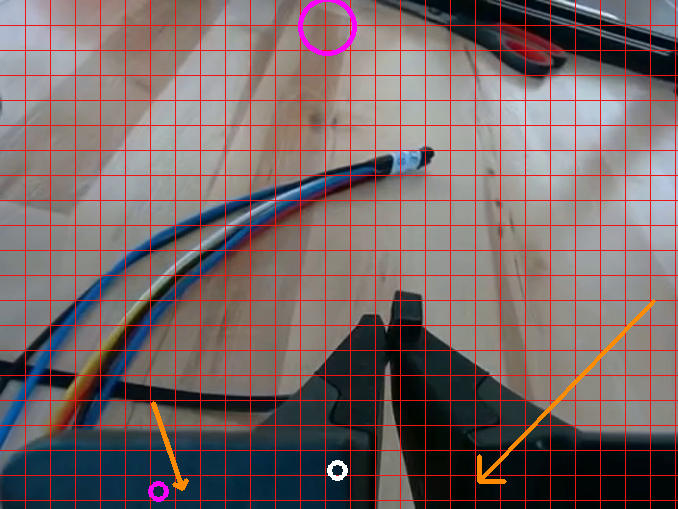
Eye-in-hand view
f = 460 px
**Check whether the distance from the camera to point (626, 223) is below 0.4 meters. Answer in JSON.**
{"estimate": true}

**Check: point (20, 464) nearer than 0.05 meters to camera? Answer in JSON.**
{"estimate": true}

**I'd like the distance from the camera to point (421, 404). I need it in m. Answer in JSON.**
{"estimate_m": 0.074}

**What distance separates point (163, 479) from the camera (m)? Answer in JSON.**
{"estimate_m": 0.036}

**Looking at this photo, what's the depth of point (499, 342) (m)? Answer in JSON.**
{"estimate_m": 0.174}

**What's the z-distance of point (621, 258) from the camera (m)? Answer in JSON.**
{"estimate_m": 0.228}

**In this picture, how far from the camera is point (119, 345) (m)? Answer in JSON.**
{"estimate_m": 0.139}

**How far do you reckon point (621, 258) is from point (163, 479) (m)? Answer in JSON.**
{"estimate_m": 0.248}

